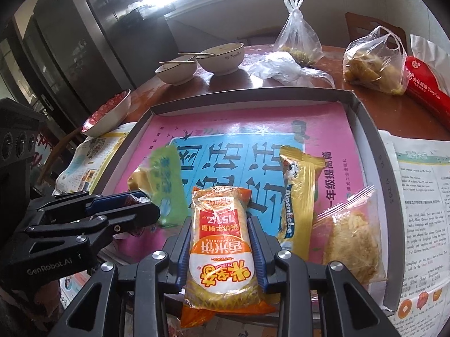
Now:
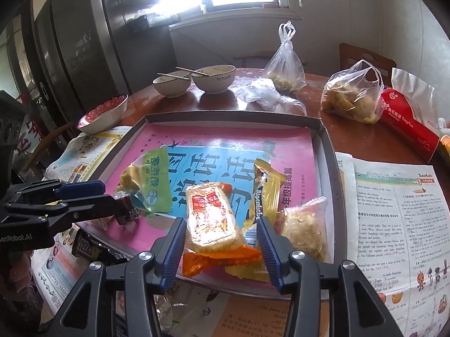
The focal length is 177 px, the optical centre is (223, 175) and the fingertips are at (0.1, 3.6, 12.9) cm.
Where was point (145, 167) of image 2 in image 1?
[154, 170]
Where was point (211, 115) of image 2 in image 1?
[226, 97]
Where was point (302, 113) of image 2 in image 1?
[329, 85]
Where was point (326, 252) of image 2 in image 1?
[379, 264]
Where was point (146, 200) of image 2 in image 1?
[160, 209]
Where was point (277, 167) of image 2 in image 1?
[313, 152]
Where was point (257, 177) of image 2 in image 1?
[285, 172]
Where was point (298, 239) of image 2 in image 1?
[353, 258]
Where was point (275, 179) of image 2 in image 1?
[307, 171]
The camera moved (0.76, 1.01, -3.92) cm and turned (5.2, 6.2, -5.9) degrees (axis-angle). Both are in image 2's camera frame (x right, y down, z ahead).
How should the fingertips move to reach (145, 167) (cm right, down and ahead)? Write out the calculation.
In image 1: (154, 170)
Lens distortion: too large to triangulate
Depth ≈ 20.3 cm
Right of the camera ≈ -9.5 cm
Down from the camera ≈ -1.0 cm
Offset = (right, down, depth) − fingertips = (-9.5, -1.0, 20.3) − (0.1, 3.6, 12.9) = (-9.6, -4.6, 7.4) cm
Would the fingertips close on that exact spot? no
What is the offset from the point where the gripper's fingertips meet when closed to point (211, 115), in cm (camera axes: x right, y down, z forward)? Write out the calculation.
In image 1: (226, 97)
Lens distortion: small
Corrected for the turn = (226, 97) rotated by (-5.2, -6.2, 5.9) degrees = (214, 115)
Shift in x = 214 − 211 = 3 px, too small to triangulate
Depth ≈ 27.0 cm
Right of the camera ≈ -1.9 cm
Down from the camera ≈ -9.6 cm
Offset = (right, down, depth) − fingertips = (-1.9, -9.6, 27.0) − (0.1, 3.6, 12.9) = (-2.0, -13.2, 14.1) cm
Would the fingertips close on that exact spot? no
